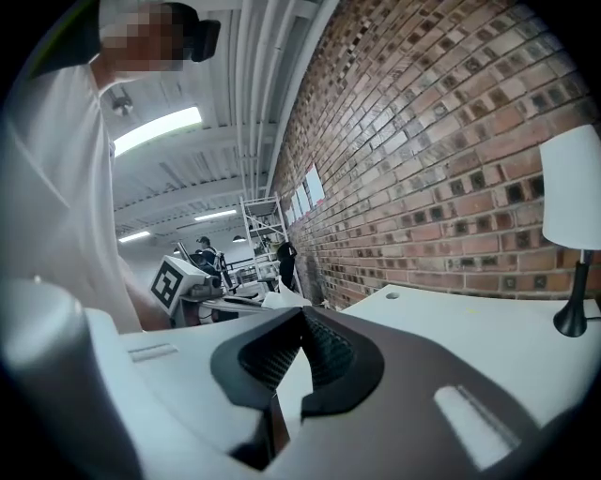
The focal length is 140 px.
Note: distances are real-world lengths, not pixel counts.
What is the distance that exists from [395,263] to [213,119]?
2.374 metres

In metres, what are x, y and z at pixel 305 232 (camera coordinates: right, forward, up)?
(0.036, 1.350, 0.048)

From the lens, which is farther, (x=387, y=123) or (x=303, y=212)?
(x=303, y=212)

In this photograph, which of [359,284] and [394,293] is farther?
[359,284]

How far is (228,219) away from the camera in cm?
370.2

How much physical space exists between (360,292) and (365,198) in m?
0.542

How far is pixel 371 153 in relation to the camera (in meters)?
0.460

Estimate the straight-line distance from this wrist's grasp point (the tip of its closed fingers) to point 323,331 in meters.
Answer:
0.037

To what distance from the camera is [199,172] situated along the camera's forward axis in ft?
7.514

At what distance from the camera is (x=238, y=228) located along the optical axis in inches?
147.50

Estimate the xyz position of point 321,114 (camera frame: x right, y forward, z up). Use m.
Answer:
(0.109, 0.633, 0.687)

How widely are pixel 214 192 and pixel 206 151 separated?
1.339m

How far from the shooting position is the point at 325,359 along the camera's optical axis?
0.236 feet

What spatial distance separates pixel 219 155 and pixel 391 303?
2730mm

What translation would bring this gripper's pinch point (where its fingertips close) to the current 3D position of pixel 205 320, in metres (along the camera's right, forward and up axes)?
(-0.120, 0.041, -0.055)

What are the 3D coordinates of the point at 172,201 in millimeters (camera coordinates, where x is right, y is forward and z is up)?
(-3063, 2579, 873)

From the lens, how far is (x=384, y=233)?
0.524 m

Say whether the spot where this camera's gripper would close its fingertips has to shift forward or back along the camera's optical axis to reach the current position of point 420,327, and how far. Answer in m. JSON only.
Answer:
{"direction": "forward", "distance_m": 0.172}

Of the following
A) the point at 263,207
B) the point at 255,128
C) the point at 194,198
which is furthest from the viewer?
the point at 194,198

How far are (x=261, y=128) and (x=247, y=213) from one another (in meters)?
1.482

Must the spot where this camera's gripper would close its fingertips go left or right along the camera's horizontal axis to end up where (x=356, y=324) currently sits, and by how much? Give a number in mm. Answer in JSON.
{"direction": "right", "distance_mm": 39}

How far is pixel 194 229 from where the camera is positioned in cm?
366.2

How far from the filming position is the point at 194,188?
270.9 cm

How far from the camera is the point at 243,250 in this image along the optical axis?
3.666 meters

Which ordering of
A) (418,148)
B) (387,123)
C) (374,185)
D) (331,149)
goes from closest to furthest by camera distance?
(418,148), (387,123), (374,185), (331,149)

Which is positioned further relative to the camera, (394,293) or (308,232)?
(308,232)

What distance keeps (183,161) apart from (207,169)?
51.6cm
